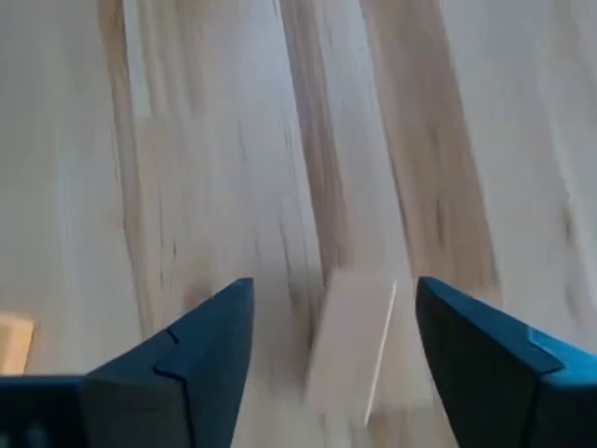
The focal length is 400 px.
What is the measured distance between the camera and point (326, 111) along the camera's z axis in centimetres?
21.7

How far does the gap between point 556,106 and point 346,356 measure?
173mm

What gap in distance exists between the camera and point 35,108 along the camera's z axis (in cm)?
22.1

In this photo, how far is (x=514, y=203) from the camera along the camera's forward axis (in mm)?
208

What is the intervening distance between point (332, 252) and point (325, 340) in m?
0.04

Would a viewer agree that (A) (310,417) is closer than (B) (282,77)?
Yes

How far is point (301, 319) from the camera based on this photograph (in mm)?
202

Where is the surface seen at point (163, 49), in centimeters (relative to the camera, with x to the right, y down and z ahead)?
(-7.5, -9.7, 22.4)

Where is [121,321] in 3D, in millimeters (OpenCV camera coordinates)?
(-90, 49, 204)

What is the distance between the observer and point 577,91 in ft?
0.70

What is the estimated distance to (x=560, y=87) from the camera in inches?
8.48

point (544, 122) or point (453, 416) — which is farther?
point (544, 122)

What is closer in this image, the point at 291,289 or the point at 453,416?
the point at 453,416

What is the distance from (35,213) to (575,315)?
0.28 meters

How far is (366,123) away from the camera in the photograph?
0.706ft

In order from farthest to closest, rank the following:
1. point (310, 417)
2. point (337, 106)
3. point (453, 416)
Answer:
point (337, 106)
point (310, 417)
point (453, 416)

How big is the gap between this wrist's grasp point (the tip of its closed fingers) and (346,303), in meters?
0.09

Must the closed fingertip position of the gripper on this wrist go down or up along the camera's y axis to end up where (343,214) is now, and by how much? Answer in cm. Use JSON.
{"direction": "up", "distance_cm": 2.4}

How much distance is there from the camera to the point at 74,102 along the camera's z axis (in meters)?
0.22

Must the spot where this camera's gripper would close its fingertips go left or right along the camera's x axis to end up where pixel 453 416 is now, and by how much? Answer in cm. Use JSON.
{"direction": "right", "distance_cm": 2.2}

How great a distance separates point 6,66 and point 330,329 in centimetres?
22.8

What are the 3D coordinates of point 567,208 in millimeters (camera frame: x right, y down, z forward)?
(140, -8, 207)

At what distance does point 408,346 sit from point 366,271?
42mm

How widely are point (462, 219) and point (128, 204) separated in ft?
0.57

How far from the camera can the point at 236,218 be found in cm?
21.0

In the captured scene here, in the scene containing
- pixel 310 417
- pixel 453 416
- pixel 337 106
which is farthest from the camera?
pixel 337 106

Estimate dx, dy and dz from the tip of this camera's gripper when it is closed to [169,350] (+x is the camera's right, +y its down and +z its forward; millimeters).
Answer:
(-33, 2, -42)
